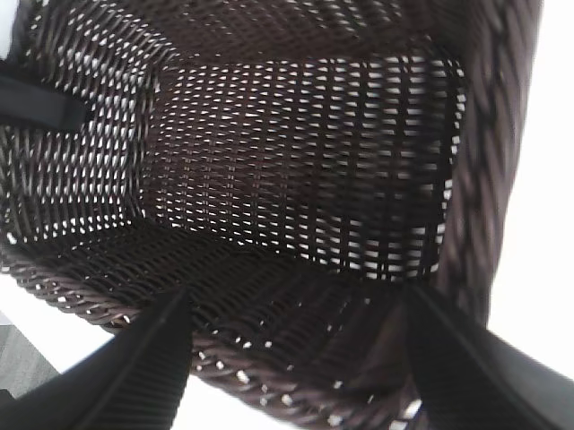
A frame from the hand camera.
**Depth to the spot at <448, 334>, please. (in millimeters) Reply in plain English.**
The spot at <448, 334> appears at a camera distance of 95 millimeters.

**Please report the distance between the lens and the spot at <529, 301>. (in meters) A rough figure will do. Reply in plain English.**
Looking through the camera, the spot at <529, 301> is about 0.28 meters away.

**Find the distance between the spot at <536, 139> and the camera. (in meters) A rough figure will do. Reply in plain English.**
Seen from the camera, the spot at <536, 139> lies at a depth of 0.30 meters.

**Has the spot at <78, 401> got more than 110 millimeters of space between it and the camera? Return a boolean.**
false

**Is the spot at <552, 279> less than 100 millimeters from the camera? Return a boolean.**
false

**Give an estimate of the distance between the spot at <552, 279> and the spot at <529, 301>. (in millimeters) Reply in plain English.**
The real-world distance between the spot at <552, 279> and the spot at <529, 301> is approximately 18 millimeters.

